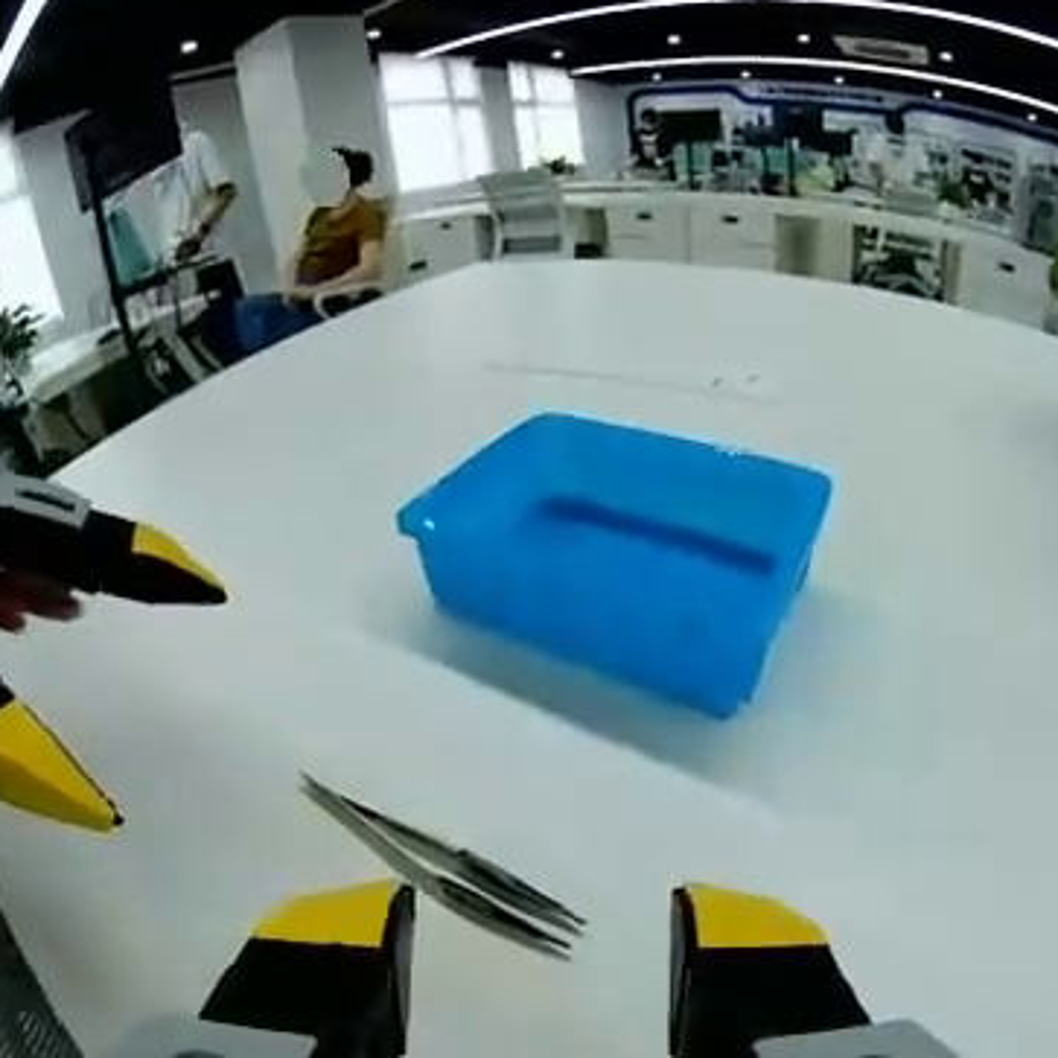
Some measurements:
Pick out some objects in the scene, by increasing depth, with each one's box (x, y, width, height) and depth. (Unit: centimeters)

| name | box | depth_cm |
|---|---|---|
| metal tweezers | [303, 772, 283, 187] | 18.8 |
| blue plastic bin | [396, 414, 438, 303] | 29.9 |
| white cabinet | [953, 242, 99, 87] | 153.6 |
| white cabinet | [688, 201, 90, 70] | 204.1 |
| white cabinet | [606, 198, 82, 64] | 222.4 |
| white office chair | [478, 169, 96, 93] | 239.4 |
| white cabinet | [402, 213, 85, 70] | 279.2 |
| computer monitor | [775, 105, 50, 41] | 317.7 |
| computer monitor | [656, 108, 70, 44] | 346.5 |

